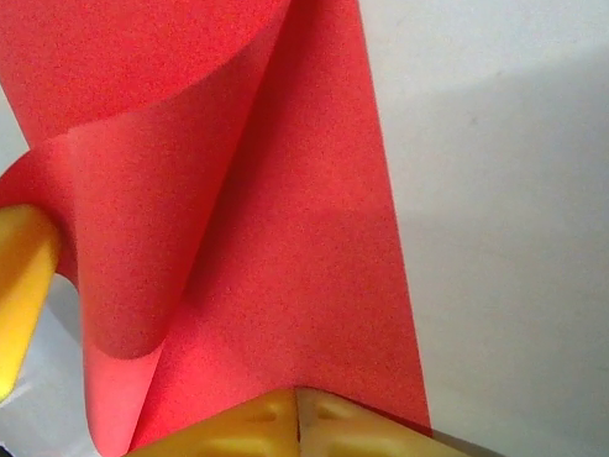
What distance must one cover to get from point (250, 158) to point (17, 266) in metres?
0.056

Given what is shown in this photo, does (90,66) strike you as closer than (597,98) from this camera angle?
No

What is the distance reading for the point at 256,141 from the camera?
76 millimetres

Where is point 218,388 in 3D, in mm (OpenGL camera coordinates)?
(-20, -37, -112)

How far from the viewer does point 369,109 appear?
0.062 m

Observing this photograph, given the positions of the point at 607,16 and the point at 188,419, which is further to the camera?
the point at 188,419

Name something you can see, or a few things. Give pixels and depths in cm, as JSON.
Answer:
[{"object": "flat strip", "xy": [308, 253], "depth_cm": 7.8}]

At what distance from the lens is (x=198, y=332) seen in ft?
0.353

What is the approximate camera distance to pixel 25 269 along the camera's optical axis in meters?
0.098

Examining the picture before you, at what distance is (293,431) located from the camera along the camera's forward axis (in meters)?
0.073

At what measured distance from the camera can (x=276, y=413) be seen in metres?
0.080

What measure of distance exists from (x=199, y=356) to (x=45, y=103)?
7.0 cm

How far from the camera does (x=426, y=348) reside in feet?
0.231

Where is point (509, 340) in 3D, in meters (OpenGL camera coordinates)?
(0.026, -0.014, -0.062)

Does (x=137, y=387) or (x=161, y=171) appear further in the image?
(x=137, y=387)

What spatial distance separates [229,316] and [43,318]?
112 mm

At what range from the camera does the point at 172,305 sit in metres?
0.097

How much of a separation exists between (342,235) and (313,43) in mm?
27
